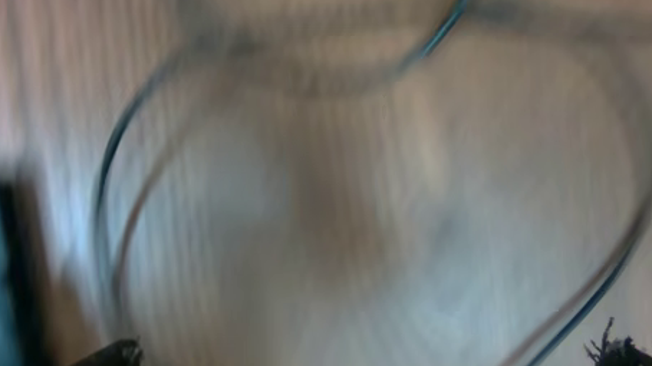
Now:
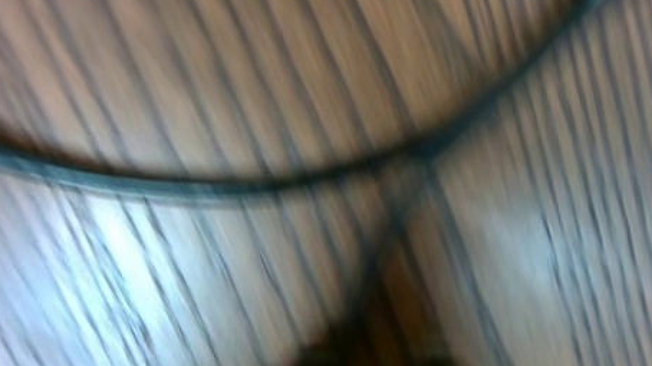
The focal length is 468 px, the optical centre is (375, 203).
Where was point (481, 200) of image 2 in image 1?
[406, 126]
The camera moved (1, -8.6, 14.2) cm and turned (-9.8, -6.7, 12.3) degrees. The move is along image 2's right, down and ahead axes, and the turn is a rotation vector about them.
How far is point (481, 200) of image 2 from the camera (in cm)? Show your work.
Match in image 1: (406, 126)
Lens distortion: small
Corrected for the turn = (406, 126) rotated by (9.8, 6.7, -12.3) degrees = (437, 28)
Disparity in y = 28 - 200 = -172 px
Pixels from centre = 28 - 203 = -175 px
Depth = (focal length · move down - pixels from centre · move ahead) / disparity = (468 · (-8.6) - (-175) · 14.2) / (-172) = (-4024.8 - (-2485)) / (-172) = -1539.8 / (-172) = 9.0 cm
